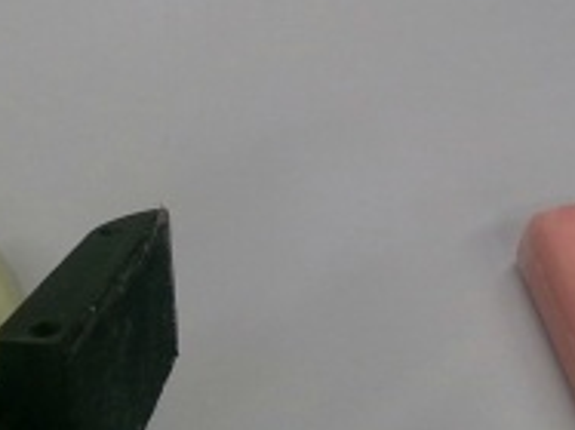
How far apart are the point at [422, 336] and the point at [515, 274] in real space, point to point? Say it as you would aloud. forty-two millimetres
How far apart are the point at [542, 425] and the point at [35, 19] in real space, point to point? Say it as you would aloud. two hundred seventy-one millimetres
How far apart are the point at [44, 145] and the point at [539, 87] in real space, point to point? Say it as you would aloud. two hundred six millimetres
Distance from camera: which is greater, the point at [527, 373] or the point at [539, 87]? the point at [539, 87]
